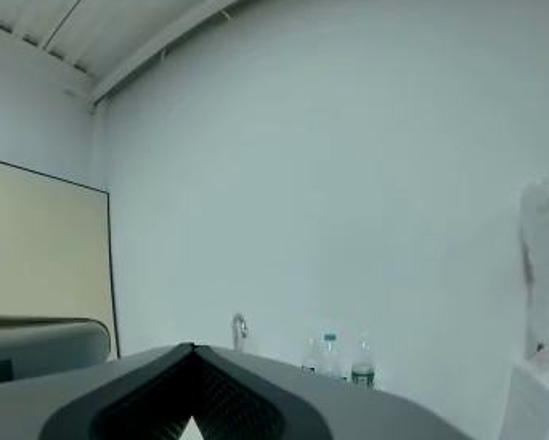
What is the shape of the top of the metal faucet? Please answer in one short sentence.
The top of the faucet is curved like a hook.
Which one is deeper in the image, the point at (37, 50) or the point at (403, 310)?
The point at (37, 50).
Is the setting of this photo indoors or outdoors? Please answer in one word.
Indoors
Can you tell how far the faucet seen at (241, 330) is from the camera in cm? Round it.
82 cm.
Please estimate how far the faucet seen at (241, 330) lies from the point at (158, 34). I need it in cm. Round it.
187 cm.
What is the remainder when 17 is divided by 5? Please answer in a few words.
The remainder is two.
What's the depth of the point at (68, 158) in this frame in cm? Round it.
142 cm.
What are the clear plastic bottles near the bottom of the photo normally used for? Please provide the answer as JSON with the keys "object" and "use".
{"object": "plastic bottle", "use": "holding drinks such as water"}
